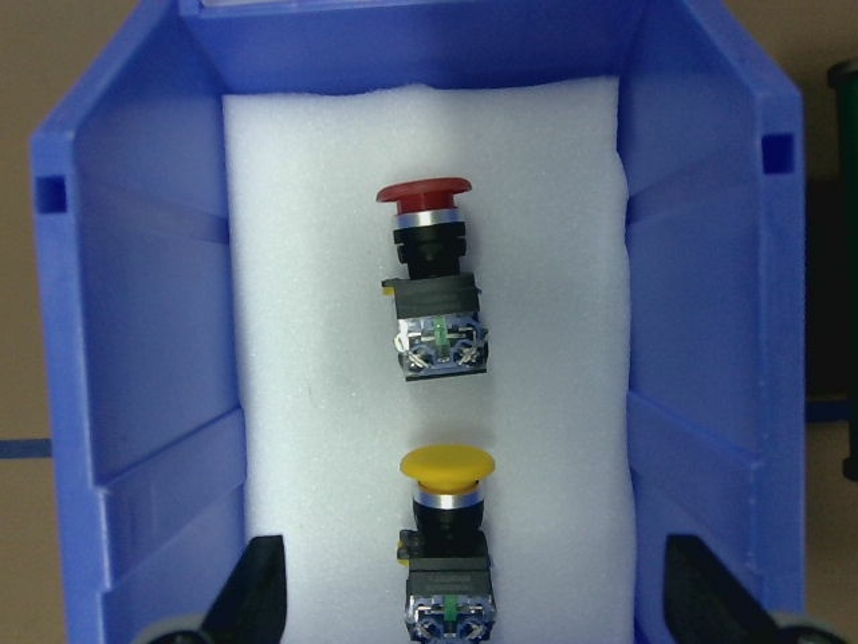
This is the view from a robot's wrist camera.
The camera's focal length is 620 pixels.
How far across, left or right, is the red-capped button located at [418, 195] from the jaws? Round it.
left by 0.02 m
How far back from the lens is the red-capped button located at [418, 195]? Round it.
0.24 m
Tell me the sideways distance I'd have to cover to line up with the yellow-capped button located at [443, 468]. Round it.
left by 0.01 m
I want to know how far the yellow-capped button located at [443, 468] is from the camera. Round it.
0.25 m
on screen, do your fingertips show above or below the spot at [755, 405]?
below
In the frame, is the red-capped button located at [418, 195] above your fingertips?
yes
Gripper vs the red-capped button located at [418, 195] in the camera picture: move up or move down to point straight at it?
up
